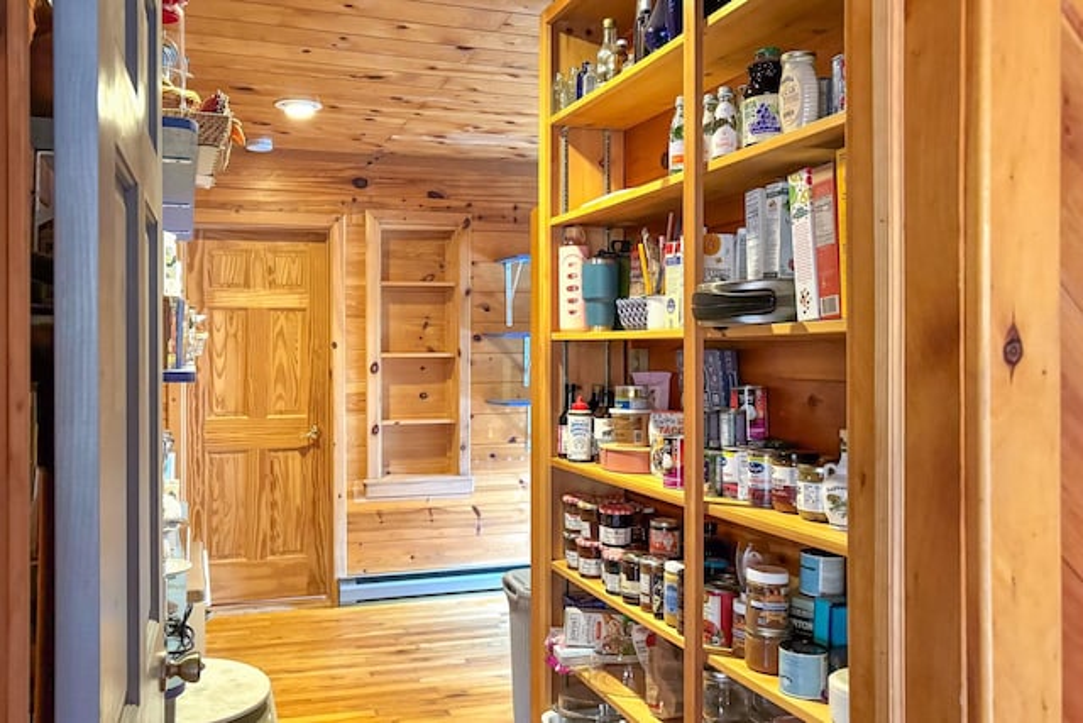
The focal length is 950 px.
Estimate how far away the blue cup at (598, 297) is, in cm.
241.2
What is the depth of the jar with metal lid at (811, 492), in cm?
163.6
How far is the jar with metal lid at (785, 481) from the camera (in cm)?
172.8
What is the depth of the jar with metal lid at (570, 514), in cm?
254.5
